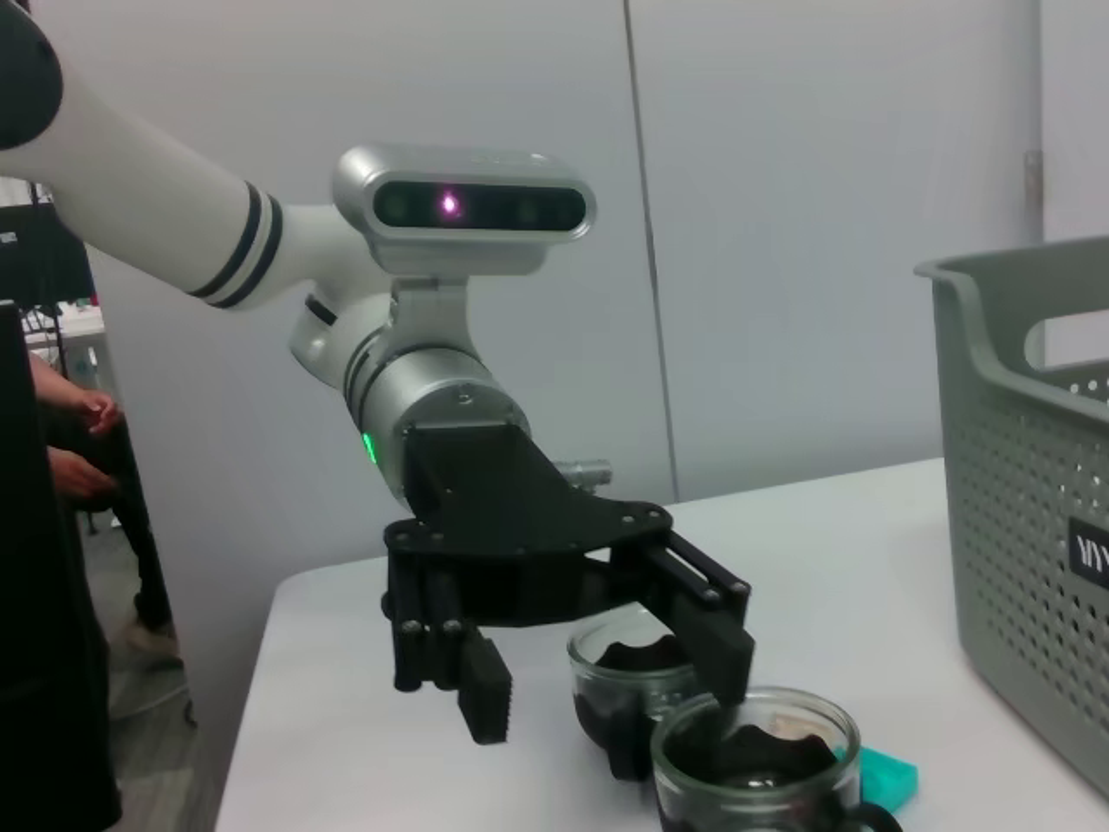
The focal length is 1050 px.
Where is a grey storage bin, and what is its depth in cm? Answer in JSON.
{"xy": [1026, 429], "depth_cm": 41.2}
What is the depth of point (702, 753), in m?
0.401
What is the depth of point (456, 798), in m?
0.476
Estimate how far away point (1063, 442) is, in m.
0.388
